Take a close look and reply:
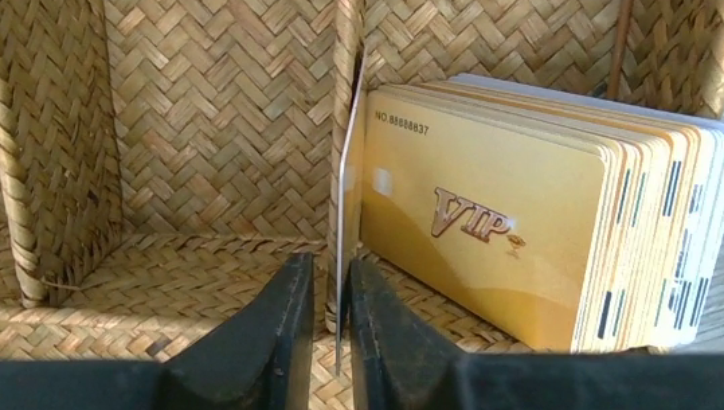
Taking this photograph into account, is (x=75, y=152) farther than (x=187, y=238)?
No

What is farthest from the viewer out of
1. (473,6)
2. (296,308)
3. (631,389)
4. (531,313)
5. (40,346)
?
(40,346)

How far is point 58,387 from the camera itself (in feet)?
0.107

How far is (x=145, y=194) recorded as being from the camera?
19.2 cm

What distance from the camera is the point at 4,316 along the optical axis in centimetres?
15.0

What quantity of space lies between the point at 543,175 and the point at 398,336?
0.056 meters

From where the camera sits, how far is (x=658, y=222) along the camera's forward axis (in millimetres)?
125

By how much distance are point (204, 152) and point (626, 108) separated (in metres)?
0.126

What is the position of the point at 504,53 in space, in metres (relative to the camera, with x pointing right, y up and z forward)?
(0.044, 0.047, 0.180)

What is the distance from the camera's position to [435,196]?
6.01 inches

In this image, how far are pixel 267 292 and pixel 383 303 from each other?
0.93 inches

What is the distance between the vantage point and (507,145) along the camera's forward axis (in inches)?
5.27

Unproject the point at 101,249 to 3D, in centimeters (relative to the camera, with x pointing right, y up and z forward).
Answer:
(-8.2, -1.4, 18.0)

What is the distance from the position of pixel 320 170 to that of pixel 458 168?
0.194ft

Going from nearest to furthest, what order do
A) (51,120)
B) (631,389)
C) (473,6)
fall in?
(631,389) → (51,120) → (473,6)

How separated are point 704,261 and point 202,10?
0.153 m

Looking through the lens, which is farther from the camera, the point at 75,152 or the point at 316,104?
the point at 316,104

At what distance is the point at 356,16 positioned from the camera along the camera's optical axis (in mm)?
141

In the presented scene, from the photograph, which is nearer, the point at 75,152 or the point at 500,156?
the point at 500,156

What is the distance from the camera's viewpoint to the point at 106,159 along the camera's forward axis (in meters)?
0.181

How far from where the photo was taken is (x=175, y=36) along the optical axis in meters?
0.179

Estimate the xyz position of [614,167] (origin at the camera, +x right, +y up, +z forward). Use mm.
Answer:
(50, 7, 116)

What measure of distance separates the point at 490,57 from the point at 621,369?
0.158 m
